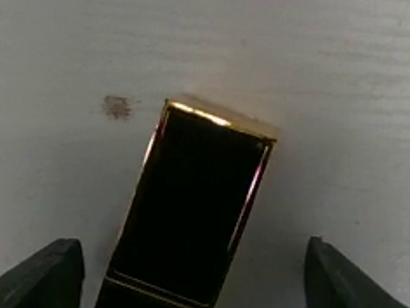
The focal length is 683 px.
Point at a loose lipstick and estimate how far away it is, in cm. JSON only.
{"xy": [167, 280], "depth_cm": 13.4}
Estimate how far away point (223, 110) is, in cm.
14.6
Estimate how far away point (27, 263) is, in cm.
12.7
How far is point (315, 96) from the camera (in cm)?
14.5
